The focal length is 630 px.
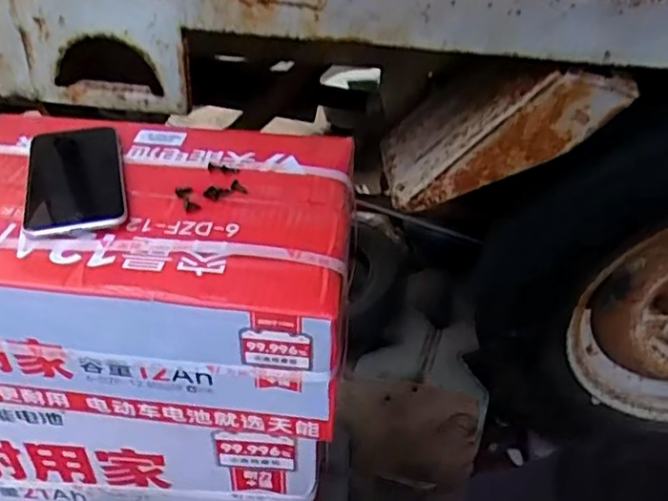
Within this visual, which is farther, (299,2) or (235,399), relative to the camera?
(299,2)

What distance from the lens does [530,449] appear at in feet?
2.96

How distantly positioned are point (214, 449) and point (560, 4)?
0.47 meters

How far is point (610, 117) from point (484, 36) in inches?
6.15

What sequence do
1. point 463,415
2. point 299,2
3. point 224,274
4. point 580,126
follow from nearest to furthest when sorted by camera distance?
point 224,274 < point 299,2 < point 580,126 < point 463,415

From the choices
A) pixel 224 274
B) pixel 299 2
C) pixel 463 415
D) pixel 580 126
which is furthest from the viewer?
pixel 463 415

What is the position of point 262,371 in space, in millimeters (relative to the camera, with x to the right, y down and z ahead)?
(-45, 77, 399)

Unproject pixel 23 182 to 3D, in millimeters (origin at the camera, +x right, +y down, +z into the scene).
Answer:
(-227, -50, 454)

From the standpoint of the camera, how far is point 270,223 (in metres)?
0.43

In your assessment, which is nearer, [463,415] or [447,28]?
[447,28]

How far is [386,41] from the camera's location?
583 millimetres

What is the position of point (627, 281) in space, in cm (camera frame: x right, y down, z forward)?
(33.7, 3.5, 74.4)

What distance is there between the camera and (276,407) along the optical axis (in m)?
0.42

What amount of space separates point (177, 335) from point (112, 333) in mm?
43

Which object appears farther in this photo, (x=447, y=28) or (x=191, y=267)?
(x=447, y=28)

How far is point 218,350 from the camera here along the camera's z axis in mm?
391

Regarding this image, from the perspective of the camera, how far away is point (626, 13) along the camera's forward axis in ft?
1.83

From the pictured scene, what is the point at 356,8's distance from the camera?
1.865ft

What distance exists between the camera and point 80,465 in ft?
1.67

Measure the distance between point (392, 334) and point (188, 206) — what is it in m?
0.59

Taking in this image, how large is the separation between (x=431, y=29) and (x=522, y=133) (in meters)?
0.14

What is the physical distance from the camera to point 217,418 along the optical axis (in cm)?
43.8

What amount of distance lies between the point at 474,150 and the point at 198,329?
373 mm
